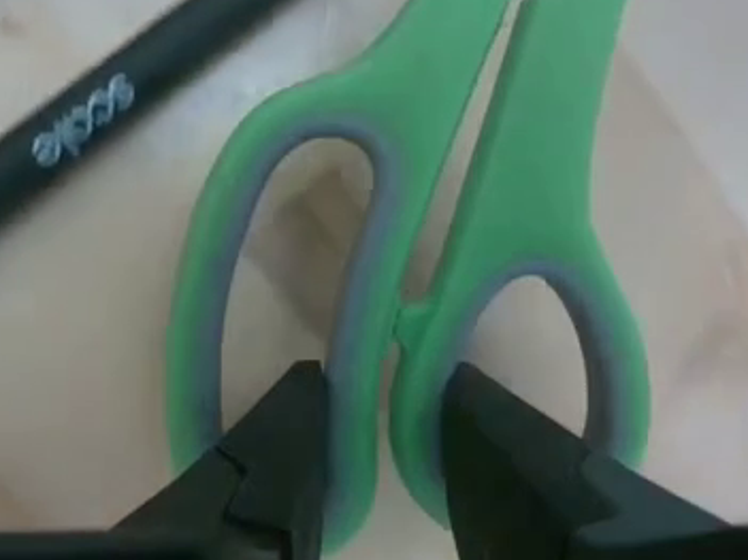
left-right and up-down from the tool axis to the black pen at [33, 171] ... Left: 5.3 centimetres, then up: 3.2 centimetres.
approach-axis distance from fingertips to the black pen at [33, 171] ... 1.0 centimetres.
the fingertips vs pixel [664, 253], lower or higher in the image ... Lower.
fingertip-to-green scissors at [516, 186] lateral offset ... Right: 1.8 centimetres.
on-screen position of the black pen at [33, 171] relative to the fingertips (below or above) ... Above.
